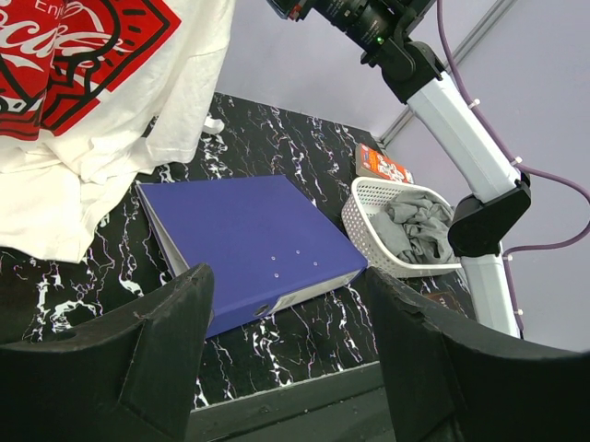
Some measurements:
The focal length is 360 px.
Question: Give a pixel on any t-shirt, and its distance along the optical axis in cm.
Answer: (83, 92), 45.8 cm

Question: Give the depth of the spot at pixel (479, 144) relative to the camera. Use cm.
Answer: approx. 46.6 cm

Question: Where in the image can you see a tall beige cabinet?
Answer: tall beige cabinet not visible

